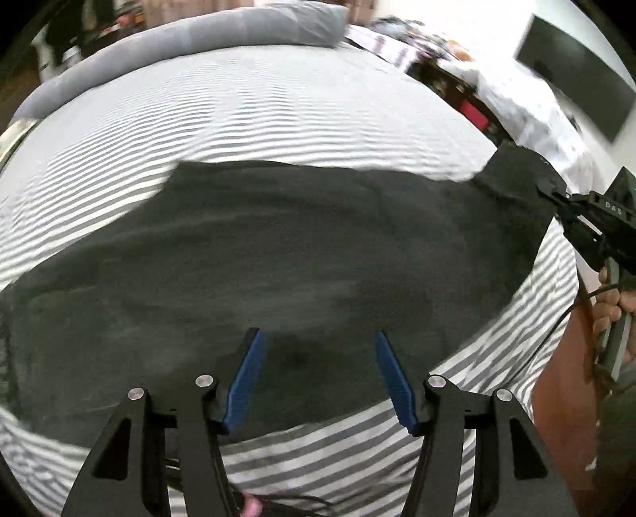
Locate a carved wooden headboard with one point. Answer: This photo doesn't show any carved wooden headboard.
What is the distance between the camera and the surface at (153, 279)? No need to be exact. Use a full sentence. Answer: As far as I can tell, the surface at (153, 279) is 7 inches from the camera.
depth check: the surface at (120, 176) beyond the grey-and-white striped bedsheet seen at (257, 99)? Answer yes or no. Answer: no
